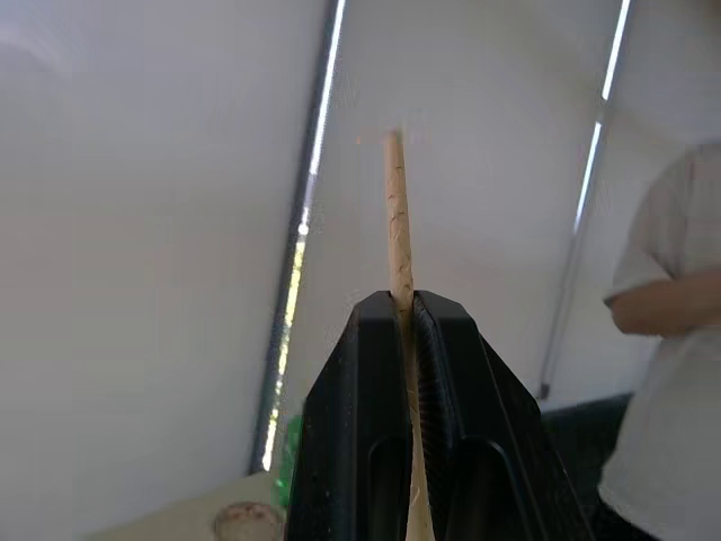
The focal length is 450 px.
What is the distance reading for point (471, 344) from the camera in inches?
2.88

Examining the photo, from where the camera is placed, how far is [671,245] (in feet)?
2.401

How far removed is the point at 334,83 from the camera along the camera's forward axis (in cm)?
87.8

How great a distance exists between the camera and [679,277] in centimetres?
71.6

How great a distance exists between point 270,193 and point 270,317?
0.807 feet

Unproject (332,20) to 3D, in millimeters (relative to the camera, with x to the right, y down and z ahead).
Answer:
(-54, -489, 849)

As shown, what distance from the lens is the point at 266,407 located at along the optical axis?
37.08 inches

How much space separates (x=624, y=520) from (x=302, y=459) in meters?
0.824

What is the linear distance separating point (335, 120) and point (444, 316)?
0.877 metres

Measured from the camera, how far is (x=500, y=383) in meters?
0.069

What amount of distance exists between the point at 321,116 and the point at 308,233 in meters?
0.233

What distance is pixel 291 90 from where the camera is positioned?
32.51 inches

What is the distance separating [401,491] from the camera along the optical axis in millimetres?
62

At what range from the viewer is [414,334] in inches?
3.47

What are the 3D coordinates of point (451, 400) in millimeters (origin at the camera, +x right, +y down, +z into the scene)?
(13, 18, 64)

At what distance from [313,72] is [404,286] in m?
0.853

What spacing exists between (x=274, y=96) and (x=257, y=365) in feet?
1.704

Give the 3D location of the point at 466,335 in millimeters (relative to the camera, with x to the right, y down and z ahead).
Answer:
(18, 10, 75)
